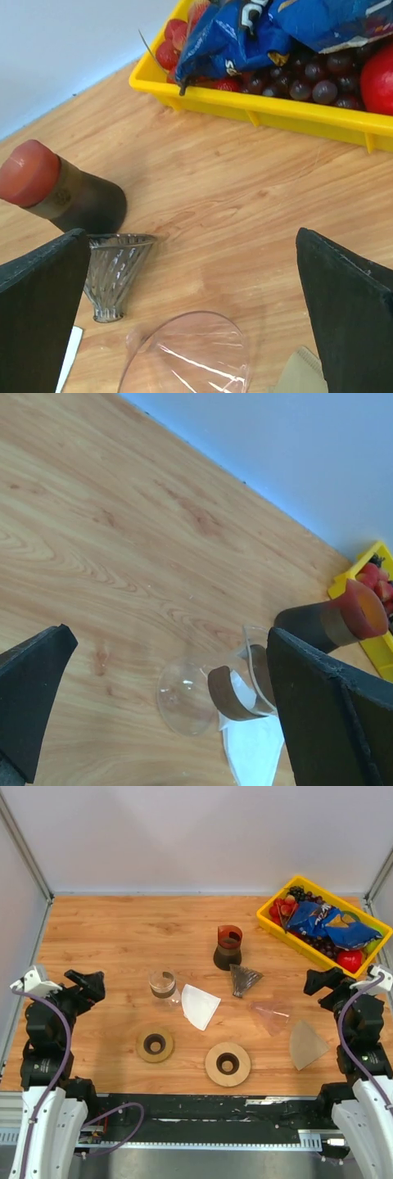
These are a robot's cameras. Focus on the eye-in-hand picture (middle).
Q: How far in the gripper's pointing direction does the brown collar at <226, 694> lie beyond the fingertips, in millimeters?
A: around 46 millimeters
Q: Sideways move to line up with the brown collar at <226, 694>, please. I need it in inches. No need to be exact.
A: 2 inches right
